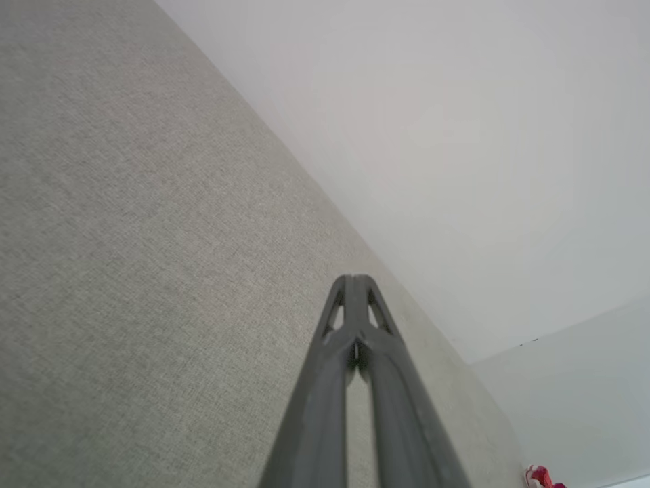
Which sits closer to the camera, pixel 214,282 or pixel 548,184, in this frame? Pixel 214,282
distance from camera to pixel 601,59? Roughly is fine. 440 millimeters
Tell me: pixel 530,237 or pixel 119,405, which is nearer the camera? Pixel 119,405
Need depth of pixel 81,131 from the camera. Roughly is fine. 214 millimeters
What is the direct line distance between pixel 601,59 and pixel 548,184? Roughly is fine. 214 millimeters
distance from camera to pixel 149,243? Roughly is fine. 209 millimeters
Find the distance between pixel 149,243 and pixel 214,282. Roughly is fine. 46 millimeters
